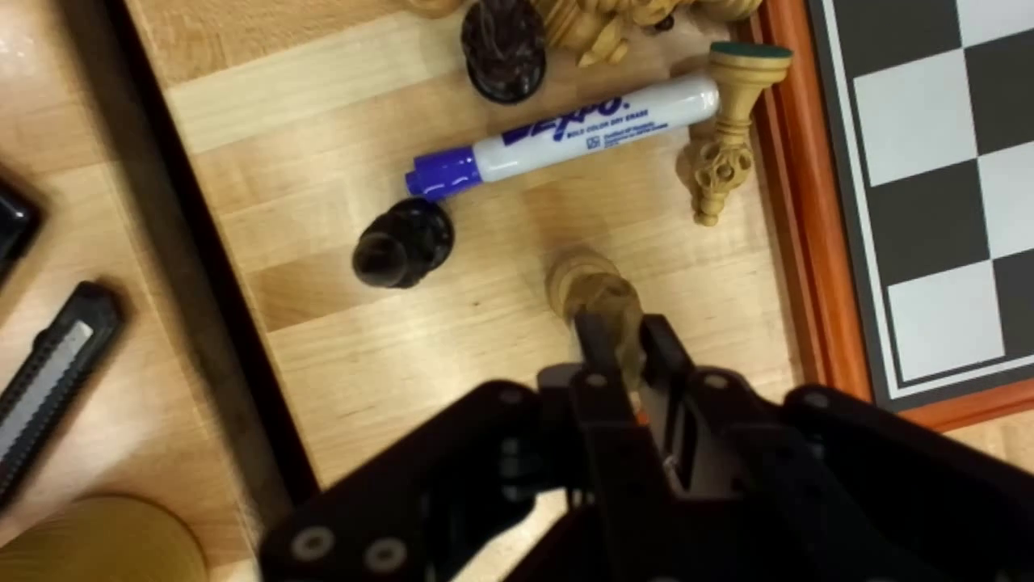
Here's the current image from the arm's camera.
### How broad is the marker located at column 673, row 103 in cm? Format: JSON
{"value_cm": 1.6}

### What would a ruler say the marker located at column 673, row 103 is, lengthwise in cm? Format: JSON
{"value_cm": 12.1}

